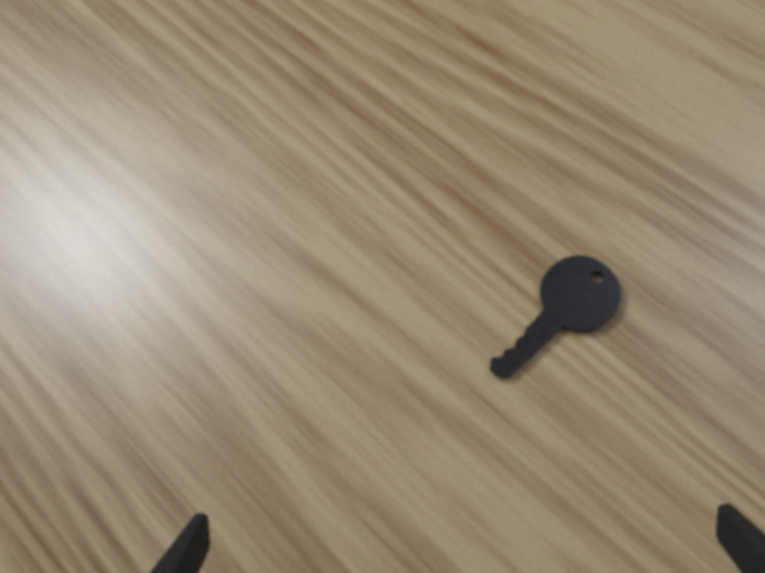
Along the line the hand is pointing, how far ahead of the fingertips does the key near (x=564, y=308) lie (inches)?
3.9
How far must the arm move sideways so the gripper is aligned with the key near (x=564, y=308) (inches)? Use signs: + is right.
1.6
Are the gripper fingertips closer than 7.6 inches to point (x=228, y=398)? True or false?
true
In the camera's picture, would you move the gripper up or down to point at the key near (x=564, y=308)?
up
Is point (x=724, y=488) positioned less than 2 inches from the arm's fingertips? True or false?
false
Q: how far are the fingertips from point (x=100, y=387) (inches)?
6.0
